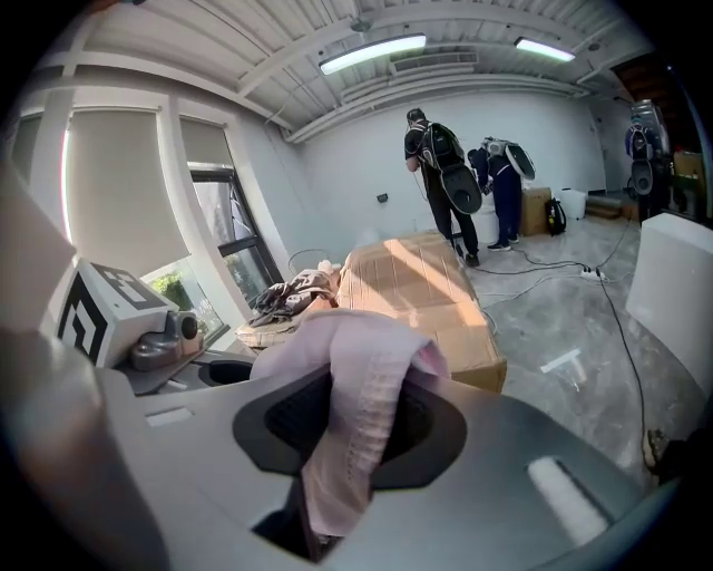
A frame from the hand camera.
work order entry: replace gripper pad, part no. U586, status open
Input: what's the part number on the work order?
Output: it's U586
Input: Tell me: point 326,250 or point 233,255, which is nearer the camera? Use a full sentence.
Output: Between point 326,250 and point 233,255, the one closer to the camera is point 233,255.
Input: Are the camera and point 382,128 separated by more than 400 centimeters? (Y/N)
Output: N
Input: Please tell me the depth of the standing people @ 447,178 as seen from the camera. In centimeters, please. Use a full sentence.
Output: The standing people @ 447,178 has a depth from the camera of 119 centimeters.
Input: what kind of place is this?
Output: it's an indoor workspace with white walls and a shiny grey floor.
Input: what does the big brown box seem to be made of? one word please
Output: cardboard
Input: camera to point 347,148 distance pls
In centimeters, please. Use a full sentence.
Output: The depth at point 347,148 is 245 centimeters.
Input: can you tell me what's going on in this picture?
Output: a gripper holds a piece of pale pink fabric in a bright room with a big brown box, while people wearing backpacks stand in the background.
